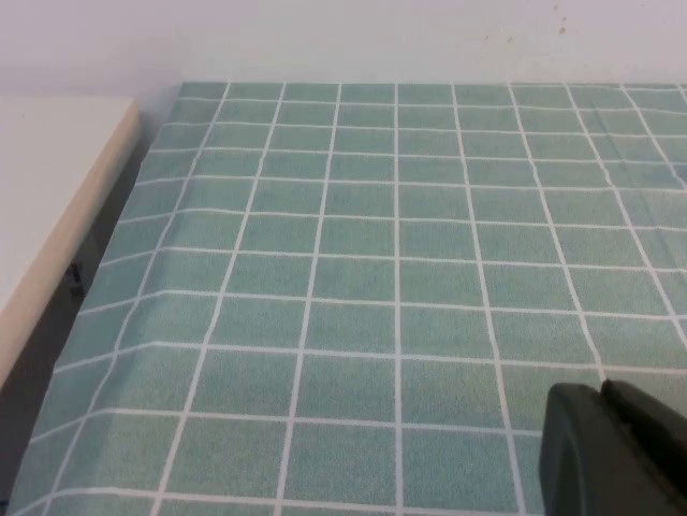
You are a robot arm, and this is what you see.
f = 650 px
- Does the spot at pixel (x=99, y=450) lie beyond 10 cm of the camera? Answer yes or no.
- yes
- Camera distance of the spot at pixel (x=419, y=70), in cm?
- 52.0 cm
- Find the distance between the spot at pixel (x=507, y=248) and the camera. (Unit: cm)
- 36.9 cm
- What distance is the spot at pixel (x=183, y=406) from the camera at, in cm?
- 28.5 cm
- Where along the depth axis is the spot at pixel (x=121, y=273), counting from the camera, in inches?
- 14.1 in
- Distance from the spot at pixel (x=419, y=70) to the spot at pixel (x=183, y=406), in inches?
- 13.6 in
